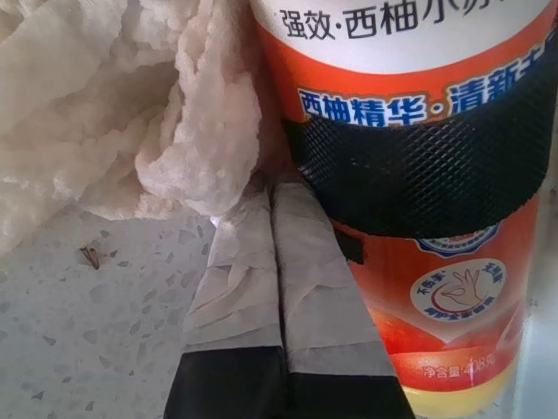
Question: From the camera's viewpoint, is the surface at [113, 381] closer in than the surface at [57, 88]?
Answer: no

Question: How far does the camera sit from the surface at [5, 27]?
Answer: 67 millimetres

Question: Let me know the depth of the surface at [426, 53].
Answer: 75 millimetres

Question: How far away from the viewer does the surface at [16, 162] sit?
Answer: 67 millimetres

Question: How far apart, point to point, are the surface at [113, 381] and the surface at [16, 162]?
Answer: 68 millimetres

